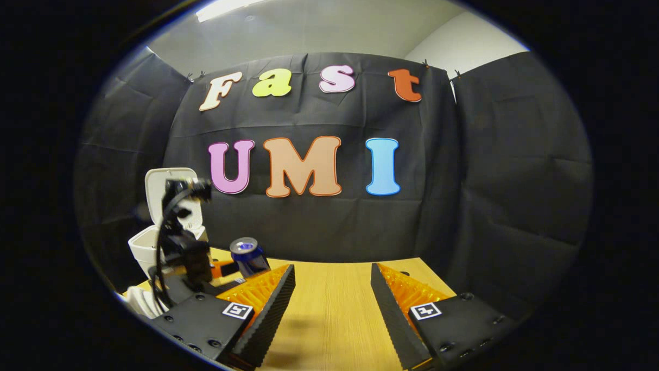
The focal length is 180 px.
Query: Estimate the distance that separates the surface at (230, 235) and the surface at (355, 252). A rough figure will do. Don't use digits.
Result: sixty-two centimetres
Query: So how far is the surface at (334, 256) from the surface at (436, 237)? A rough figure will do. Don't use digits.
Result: fifty-one centimetres
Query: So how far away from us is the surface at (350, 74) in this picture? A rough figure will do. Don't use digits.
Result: eighty centimetres
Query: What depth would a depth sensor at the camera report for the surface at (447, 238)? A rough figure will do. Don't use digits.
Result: seventy-two centimetres
